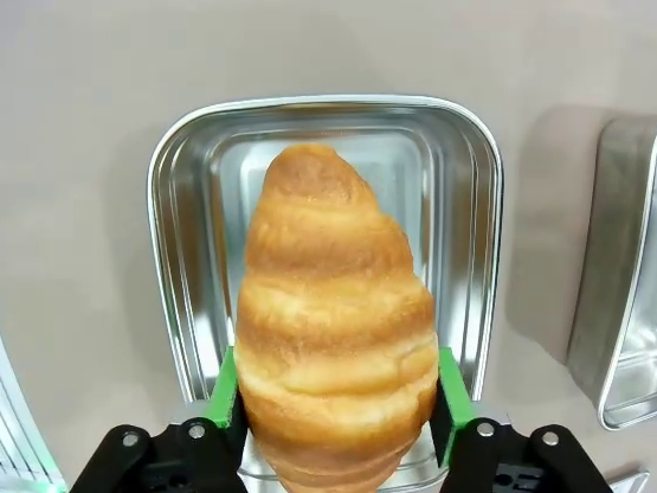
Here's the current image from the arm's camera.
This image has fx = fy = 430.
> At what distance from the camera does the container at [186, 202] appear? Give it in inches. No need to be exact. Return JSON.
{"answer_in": 7}
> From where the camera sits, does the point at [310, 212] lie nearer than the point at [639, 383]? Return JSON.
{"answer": true}
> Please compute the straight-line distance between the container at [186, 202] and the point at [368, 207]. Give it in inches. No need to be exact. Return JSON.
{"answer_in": 4}
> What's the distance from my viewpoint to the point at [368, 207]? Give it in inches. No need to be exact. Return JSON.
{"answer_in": 4}
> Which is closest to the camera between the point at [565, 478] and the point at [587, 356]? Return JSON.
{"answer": "point at [565, 478]"}
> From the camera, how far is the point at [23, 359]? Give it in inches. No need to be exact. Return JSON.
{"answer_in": 9}
